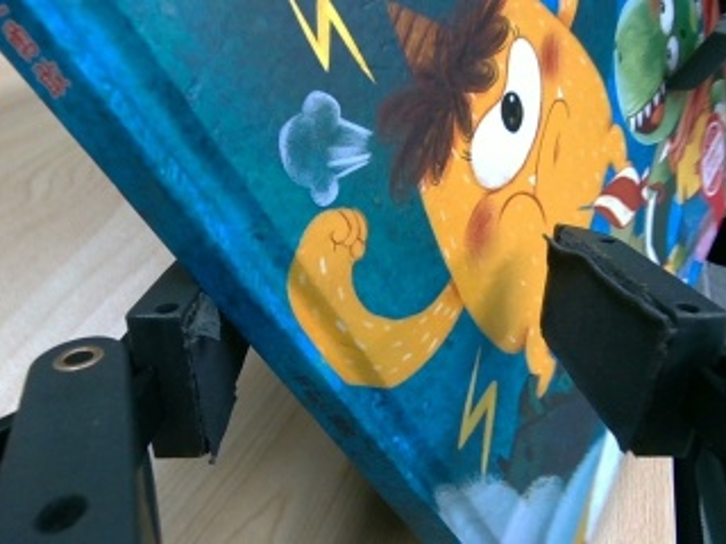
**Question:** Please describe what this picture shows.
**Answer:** A black gripper is positioned around a tilted blue book whose cover shows a frowning orange one-eyed cartoon character, with a light wood-grain surface beneath.

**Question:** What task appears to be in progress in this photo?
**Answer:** The gripper appears to be grasping or handling an illustrated book.

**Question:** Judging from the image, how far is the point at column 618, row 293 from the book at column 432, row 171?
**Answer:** 3.6cm

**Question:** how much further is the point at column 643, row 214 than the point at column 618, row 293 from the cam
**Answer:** 8.5cm

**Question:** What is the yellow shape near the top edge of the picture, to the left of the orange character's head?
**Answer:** A lightning bolt illustration

